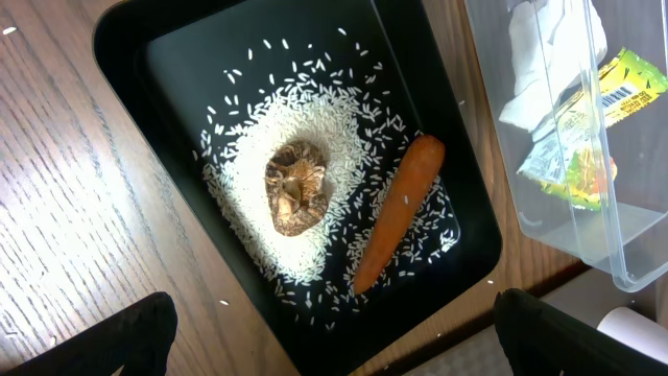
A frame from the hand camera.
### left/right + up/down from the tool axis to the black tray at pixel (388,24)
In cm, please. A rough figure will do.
4 cm to the right, 7 cm up.

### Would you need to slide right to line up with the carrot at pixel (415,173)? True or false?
True.

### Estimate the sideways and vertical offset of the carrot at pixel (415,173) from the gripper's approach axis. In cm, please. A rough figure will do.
6 cm to the right, 3 cm down.

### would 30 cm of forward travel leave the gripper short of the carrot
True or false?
False.

